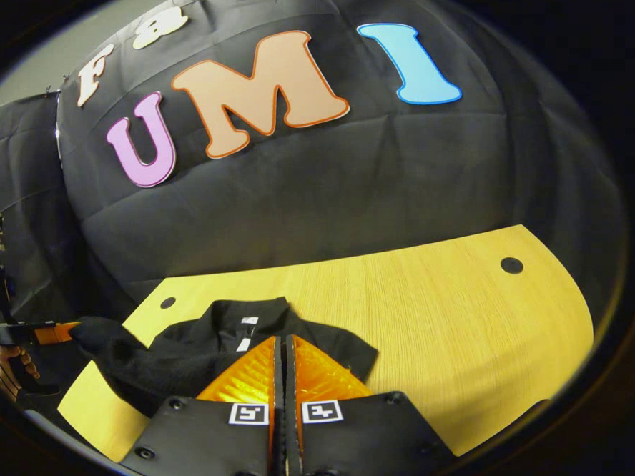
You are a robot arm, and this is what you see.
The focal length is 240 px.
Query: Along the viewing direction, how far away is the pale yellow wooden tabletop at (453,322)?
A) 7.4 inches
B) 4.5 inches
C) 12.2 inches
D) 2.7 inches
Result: C
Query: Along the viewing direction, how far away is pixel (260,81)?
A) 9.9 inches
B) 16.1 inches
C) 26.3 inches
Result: B
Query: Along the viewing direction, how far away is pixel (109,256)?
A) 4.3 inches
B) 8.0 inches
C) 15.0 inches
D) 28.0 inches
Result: D
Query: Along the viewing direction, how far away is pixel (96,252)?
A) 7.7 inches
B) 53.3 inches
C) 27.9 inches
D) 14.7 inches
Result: C
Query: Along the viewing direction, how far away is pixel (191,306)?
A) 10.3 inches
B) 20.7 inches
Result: B
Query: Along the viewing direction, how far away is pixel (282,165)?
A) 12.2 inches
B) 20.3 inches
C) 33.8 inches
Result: B
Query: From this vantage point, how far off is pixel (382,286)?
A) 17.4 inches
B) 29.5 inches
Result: A
